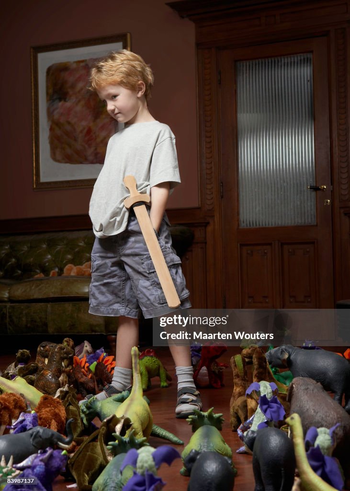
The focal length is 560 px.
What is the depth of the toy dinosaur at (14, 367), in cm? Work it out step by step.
Edges: (28, 350), (6, 378)
Physical span ≈ 12.3 cm
Apparent span = √((28 − 6)² + (378 − 350)²) = 36 px
Depth = focal length × physical span / apparent span = 560 × 12.3 / 36 = 191.3 cm
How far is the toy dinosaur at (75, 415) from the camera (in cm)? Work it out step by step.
Edges: (66, 390), (81, 442)
Physical span ≈ 12.9 cm
Apparent span = √((81 − 66)² + (442 − 390)²) = 54 px
Depth = focal length × physical span / apparent span = 560 × 12.9 / 54 = 133.8 cm
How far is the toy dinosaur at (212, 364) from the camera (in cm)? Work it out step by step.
Edges: (211, 345), (212, 388)
Physical span ≈ 16.6 cm
Apparent span = √((212 − 211)² + (388 − 345)²) = 43 px
Depth = focal length × physical span / apparent span = 560 × 16.6 / 43 = 216.2 cm
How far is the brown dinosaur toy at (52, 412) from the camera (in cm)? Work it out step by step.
Edges: (50, 396), (50, 429)
Physical span ≈ 7.5 cm
Apparent span = 429 − 396 = 33 px
Depth = focal length × physical span / apparent span = 560 × 7.5 / 33 = 127.3 cm
